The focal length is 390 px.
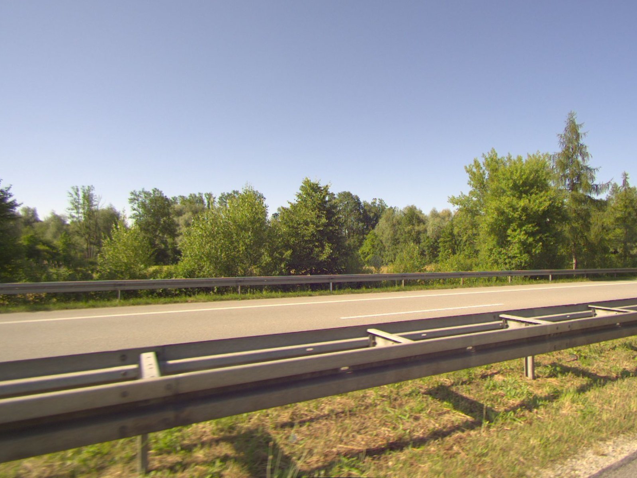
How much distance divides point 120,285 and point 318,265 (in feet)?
31.8

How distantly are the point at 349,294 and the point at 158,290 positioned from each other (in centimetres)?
787

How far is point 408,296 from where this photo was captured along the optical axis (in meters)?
13.9

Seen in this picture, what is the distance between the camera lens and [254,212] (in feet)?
58.1

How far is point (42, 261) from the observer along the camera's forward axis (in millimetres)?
14961

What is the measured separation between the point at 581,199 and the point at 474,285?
812 inches

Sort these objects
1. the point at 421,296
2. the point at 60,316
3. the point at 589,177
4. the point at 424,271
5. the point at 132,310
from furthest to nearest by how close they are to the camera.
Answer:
the point at 589,177, the point at 424,271, the point at 421,296, the point at 132,310, the point at 60,316

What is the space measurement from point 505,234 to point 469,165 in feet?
110

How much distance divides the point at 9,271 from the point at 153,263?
4.88 metres

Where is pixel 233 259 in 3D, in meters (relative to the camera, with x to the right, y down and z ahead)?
(-3.74, 0.88, 17.52)

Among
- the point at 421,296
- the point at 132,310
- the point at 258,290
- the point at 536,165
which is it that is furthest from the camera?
the point at 536,165

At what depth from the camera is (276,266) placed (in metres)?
17.6

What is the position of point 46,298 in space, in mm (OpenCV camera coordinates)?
(-9682, 2038, 14562)

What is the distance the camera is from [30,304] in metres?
12.0

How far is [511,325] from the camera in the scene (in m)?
4.46

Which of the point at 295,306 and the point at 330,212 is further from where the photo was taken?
the point at 330,212

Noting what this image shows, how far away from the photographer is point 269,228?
17.8m

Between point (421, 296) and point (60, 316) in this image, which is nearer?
point (60, 316)

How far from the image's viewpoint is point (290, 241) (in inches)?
816

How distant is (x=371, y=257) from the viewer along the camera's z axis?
22.2 metres

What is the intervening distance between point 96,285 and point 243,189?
288 inches

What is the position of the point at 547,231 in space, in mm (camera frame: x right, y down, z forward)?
(15130, -492, 25071)

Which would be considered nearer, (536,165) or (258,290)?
(258,290)
